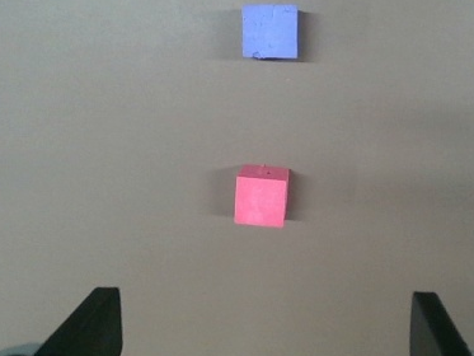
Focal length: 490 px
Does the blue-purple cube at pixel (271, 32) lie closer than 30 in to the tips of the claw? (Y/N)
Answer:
Y
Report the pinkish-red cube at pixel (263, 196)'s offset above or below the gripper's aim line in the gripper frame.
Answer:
1.9 in down
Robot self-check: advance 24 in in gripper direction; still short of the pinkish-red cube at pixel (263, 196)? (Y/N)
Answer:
N
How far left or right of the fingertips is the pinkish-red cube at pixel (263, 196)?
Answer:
1.2 in to the left
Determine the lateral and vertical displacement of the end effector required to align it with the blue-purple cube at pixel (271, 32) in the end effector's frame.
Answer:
0.8 in to the left, 5.6 in up
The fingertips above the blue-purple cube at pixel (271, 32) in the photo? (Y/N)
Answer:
N
